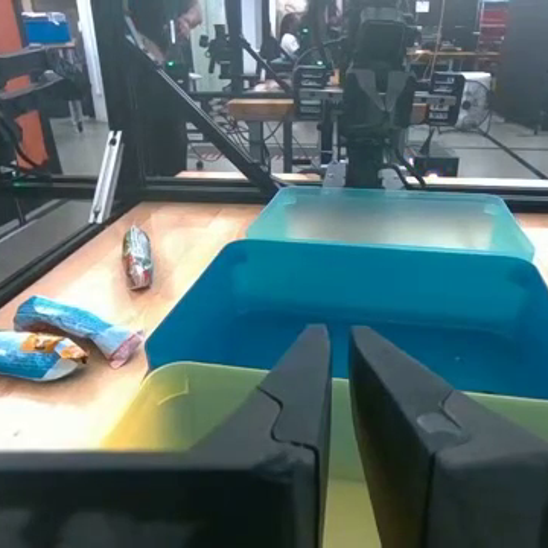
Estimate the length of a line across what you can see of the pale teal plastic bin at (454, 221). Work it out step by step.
Physical span ≈ 25.3 cm
Opposite edges: (264, 209), (519, 228)
Span in pixels = √((519 − 264)² + (228 − 209)²) = 256 px
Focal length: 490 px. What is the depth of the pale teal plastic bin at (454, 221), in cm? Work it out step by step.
Depth = focal length × physical span ÷ span in pixels = 490 × 25.3 ÷ 256 = 48.4 cm
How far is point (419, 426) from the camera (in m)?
0.06
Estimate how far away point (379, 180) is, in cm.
71.6
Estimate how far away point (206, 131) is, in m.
0.72
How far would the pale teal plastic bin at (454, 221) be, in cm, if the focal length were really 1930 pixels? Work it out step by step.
Depth = focal length × physical span ÷ span in pixels = 1930 × 25.3 ÷ 256 = 190.7 cm
